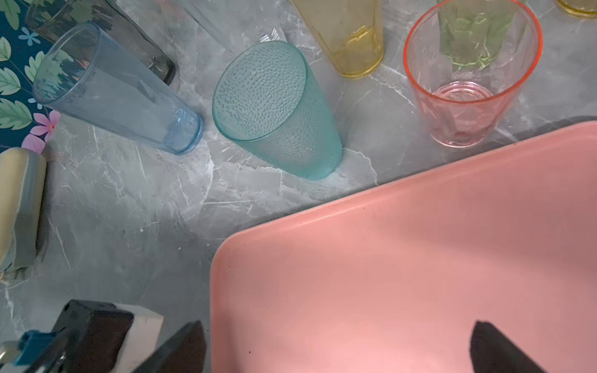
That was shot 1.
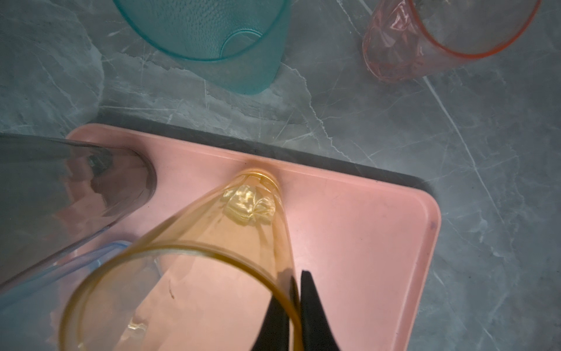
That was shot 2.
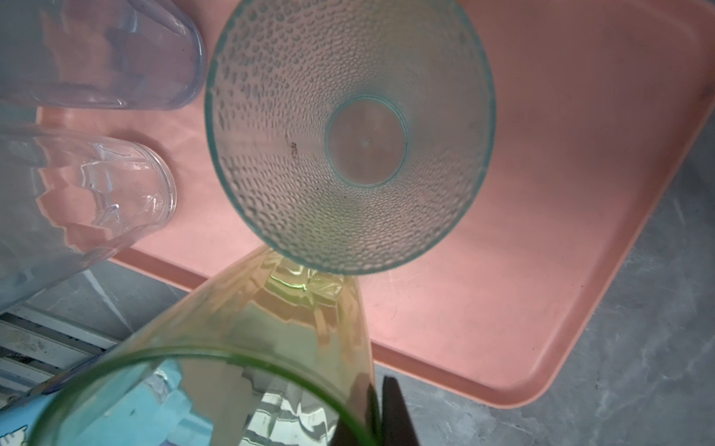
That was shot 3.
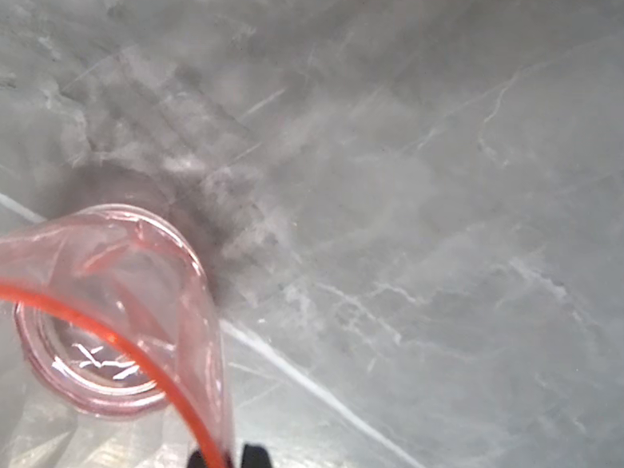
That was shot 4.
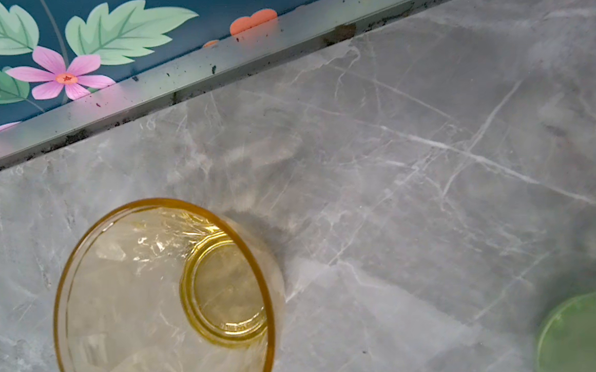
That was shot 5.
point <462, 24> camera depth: 8.1 in
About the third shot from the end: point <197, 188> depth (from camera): 8.1 in
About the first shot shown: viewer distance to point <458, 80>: 10.1 in
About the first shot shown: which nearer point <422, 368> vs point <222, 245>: point <422, 368>
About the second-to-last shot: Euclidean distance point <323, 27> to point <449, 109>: 1.7 in
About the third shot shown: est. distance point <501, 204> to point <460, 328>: 3.5 in
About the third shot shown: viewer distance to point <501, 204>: 7.6 in
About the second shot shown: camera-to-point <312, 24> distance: 7.6 in
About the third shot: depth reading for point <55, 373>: 9.7 in
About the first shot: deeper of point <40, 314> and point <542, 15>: point <40, 314>
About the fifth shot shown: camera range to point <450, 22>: 8.1 in
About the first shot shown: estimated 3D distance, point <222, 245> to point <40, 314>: 11.3 in
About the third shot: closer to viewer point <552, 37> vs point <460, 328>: point <552, 37>
